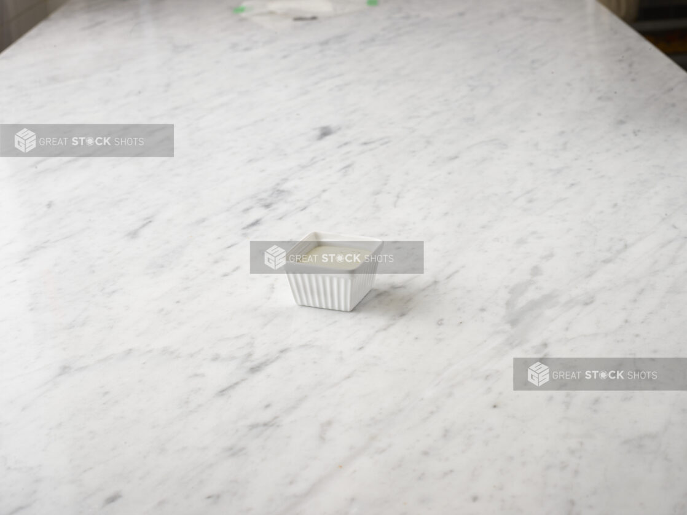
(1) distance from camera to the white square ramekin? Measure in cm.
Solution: 87.4 centimetres
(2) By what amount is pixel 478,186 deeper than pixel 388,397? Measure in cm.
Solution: 30.8 centimetres
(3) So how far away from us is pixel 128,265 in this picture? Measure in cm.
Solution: 98.5 centimetres
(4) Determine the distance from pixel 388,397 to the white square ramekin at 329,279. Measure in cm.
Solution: 12.1 centimetres
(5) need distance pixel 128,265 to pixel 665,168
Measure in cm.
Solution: 54.6 centimetres
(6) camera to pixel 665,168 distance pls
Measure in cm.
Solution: 112.3 centimetres
